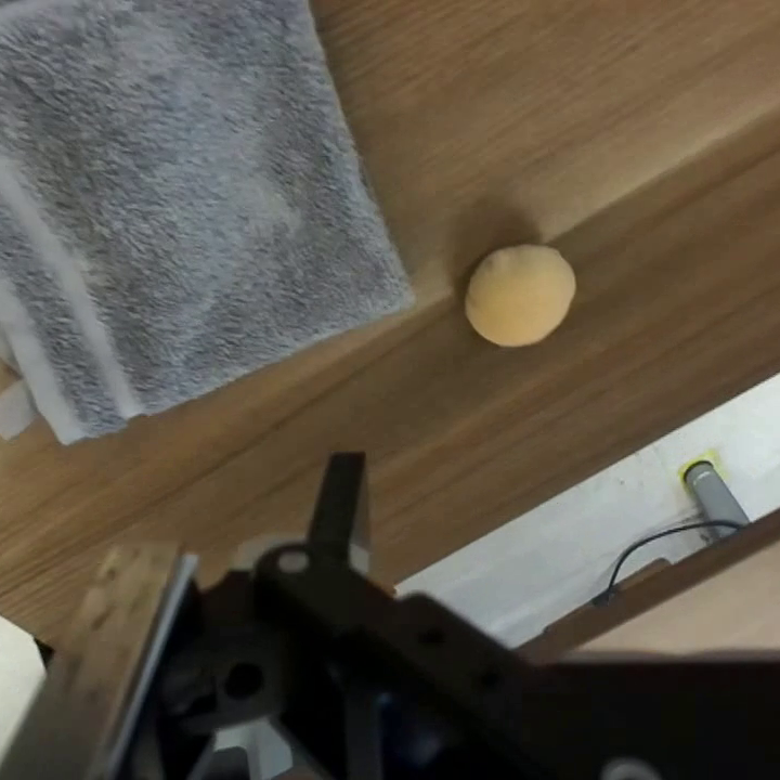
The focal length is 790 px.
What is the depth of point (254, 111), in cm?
29.3
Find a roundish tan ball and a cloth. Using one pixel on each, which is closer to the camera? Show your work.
Roundish tan ball: pixel (520, 295), depth ≈ 35.6 cm
Cloth: pixel (172, 206), depth ≈ 30.5 cm
Depths: 30.5 < 35.6
Closer: cloth
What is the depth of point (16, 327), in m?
0.321
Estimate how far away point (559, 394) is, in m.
0.432
